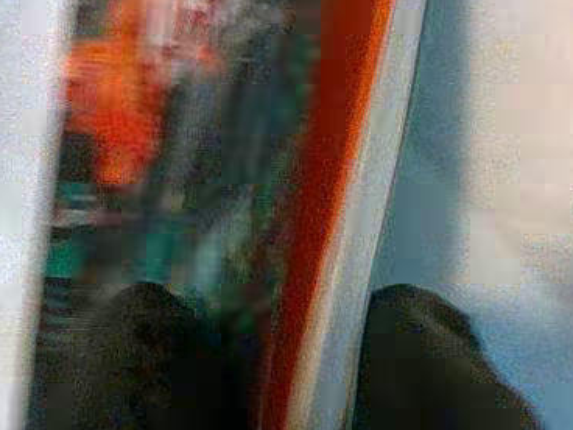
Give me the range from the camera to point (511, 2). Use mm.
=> Around 143 mm.
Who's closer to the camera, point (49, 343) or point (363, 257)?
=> Point (363, 257) is nearer the lens.
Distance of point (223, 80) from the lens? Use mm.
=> Estimated at 133 mm.
